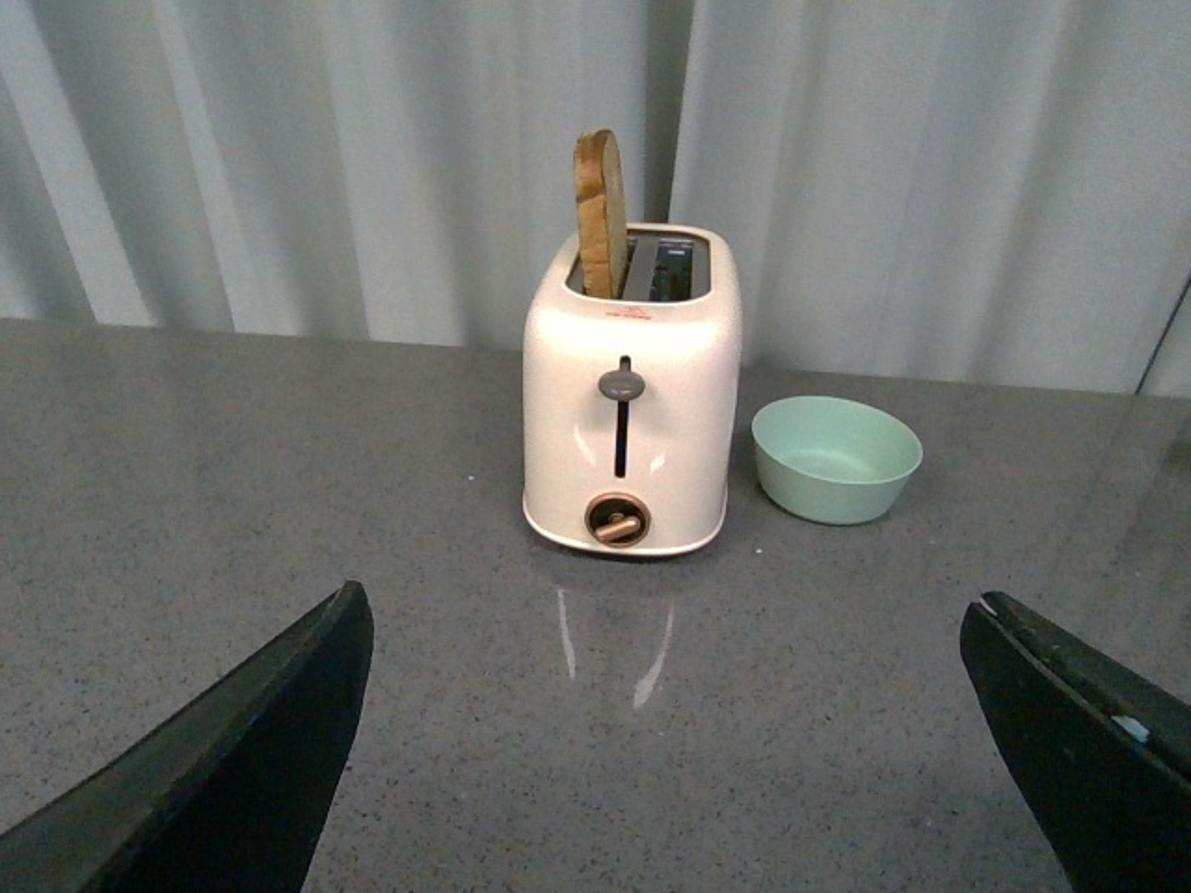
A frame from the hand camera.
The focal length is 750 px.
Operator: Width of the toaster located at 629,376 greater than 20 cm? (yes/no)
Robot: no
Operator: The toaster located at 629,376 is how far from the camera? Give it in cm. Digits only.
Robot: 37.9
